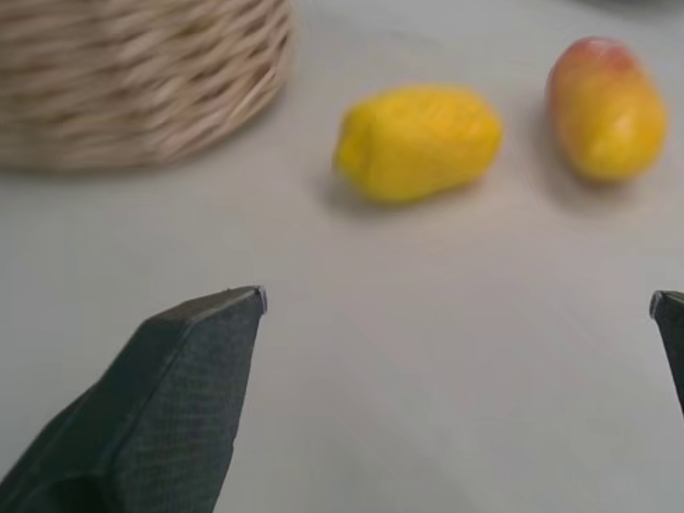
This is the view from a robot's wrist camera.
What is the distance between the camera and the wrinkled yellow fruit at pixel [413, 143] (inches)? A rough figure will do. 9
How broad is the wrinkled yellow fruit at pixel [413, 143] (inches)? A rough figure will do. 2
How long is the wrinkled yellow fruit at pixel [413, 143] physically (inches)? A rough figure will do. 3
